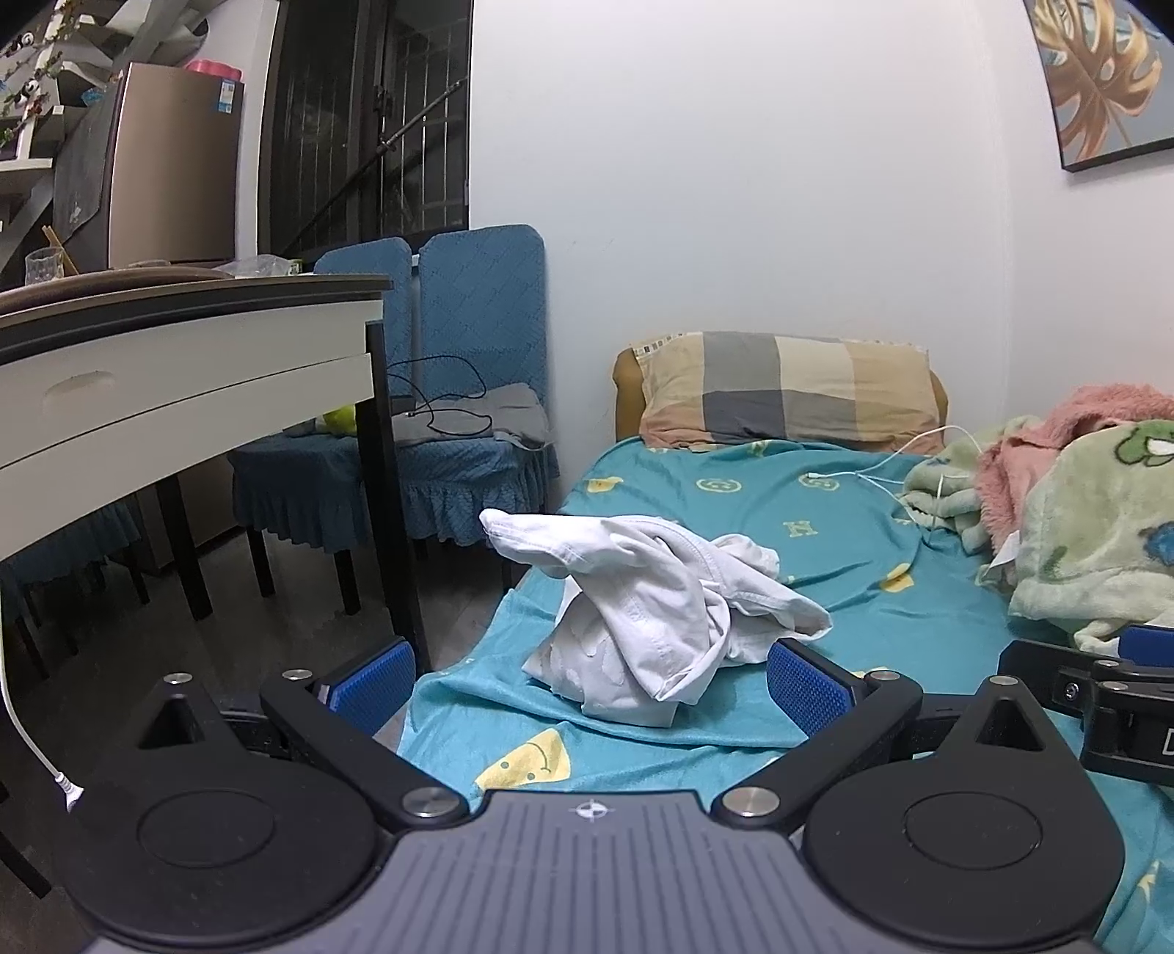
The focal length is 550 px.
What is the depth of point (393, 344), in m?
1.38
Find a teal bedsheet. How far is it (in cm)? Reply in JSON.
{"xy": [899, 588], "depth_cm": 55.2}
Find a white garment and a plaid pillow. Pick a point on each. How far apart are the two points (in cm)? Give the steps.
White garment: pixel (658, 607), depth ≈ 36.9 cm
Plaid pillow: pixel (711, 385), depth ≈ 114.1 cm
Difference across the image ≈ 39.9 cm
Depth difference = 114.1 − 36.9 = 77.2 cm
Distance = √(difference across the image² + depth difference²) = √(39.9² + 77.2²) = 86.9 cm
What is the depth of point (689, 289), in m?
1.31
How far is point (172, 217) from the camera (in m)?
1.20
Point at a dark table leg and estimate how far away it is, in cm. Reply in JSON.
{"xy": [169, 492], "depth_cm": 108.8}
